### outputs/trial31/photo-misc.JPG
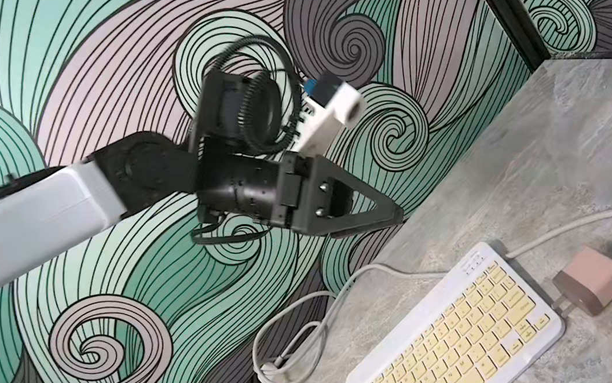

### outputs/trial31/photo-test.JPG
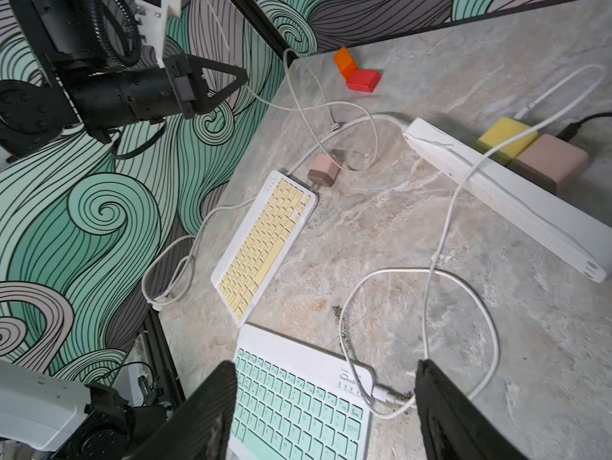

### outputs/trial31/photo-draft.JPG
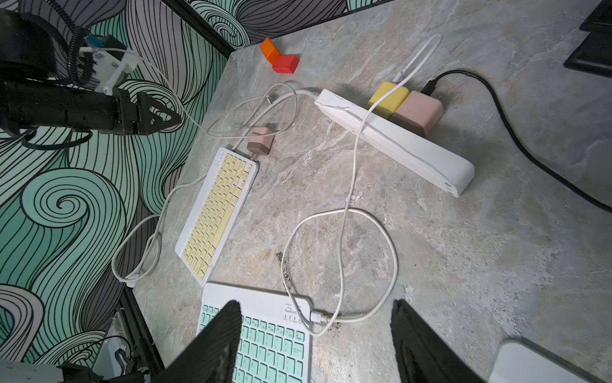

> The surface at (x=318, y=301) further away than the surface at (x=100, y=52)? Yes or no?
no
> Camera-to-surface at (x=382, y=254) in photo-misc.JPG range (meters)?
Roughly 0.631 metres from the viewpoint.
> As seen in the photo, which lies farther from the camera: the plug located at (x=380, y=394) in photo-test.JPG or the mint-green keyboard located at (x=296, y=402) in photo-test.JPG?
The more distant is the mint-green keyboard.
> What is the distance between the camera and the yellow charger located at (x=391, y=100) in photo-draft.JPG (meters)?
0.265 metres.
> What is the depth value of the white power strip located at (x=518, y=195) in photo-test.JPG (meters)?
That's 0.206 metres.
